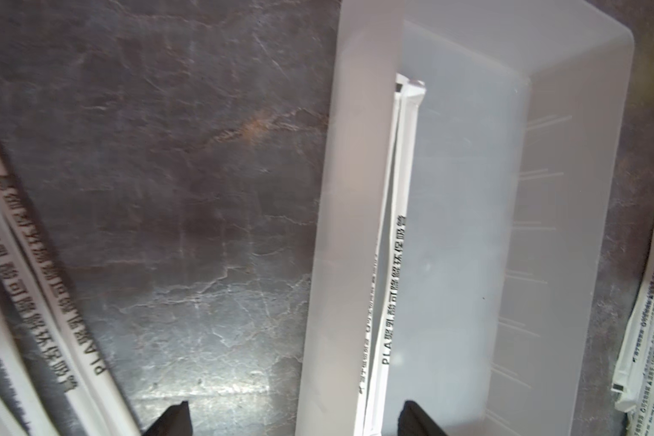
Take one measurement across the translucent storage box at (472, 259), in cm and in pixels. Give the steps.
Physical span ≈ 18.0 cm
Endpoints: (316, 242), (596, 273)
Apparent span = sqrt((596 - 316)^2 + (273 - 242)^2) = 282 px
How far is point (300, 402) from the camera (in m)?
0.176
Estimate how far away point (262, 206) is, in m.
0.162
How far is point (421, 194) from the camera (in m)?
0.195
